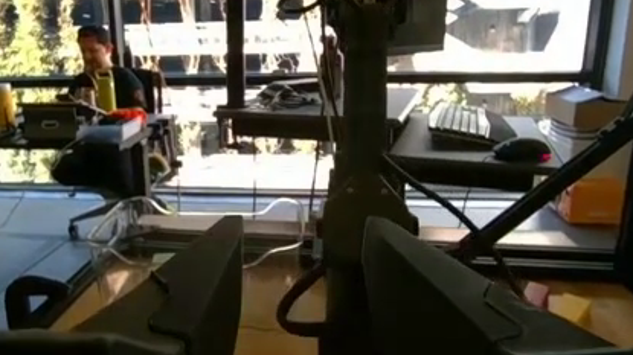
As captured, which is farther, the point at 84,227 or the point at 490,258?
the point at 84,227

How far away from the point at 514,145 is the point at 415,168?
0.698 ft

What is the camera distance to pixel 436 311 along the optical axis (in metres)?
0.073

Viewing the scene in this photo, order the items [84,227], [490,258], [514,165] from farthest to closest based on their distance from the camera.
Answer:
[84,227] > [514,165] > [490,258]

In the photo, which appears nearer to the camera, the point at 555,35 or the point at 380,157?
the point at 380,157

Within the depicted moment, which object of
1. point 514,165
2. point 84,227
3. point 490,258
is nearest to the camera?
point 490,258

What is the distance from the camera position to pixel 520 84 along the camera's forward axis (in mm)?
3426

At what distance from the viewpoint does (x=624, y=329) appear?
24.79 inches

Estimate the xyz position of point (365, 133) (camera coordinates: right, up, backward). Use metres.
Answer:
(0.042, 0.040, -0.453)

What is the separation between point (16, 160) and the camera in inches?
129.44

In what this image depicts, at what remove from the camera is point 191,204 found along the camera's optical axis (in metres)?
3.034

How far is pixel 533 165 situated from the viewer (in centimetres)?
107.5

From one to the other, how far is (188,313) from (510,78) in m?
3.652

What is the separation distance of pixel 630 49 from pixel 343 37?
10.426 feet

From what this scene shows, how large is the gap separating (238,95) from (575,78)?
2.889 metres

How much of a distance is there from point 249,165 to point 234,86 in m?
2.171

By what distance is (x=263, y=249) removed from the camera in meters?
0.774

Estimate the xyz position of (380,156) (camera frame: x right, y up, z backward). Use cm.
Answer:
(5.6, 2.0, -45.4)

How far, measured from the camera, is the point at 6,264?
249.3 cm

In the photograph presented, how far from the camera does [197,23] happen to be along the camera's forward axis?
3212mm

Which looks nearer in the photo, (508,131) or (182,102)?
(508,131)

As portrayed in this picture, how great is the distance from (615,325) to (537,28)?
10.212 feet

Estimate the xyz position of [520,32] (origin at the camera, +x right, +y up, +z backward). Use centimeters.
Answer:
(131.6, 94.7, -334.2)
